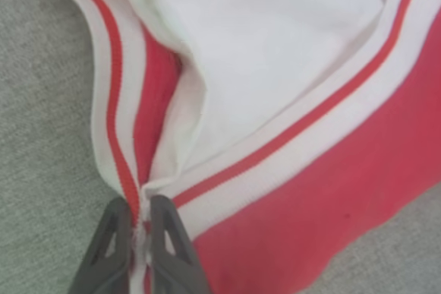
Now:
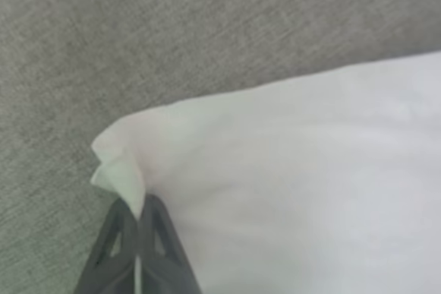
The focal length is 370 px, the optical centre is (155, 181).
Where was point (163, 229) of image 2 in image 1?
on the gripper
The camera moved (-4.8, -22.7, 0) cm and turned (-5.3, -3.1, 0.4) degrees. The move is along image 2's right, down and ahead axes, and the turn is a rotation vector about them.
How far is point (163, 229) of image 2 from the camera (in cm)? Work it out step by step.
Same point in image 1: it moves with the camera, so can't triangulate
Depth by eye ≈ 9.1 cm
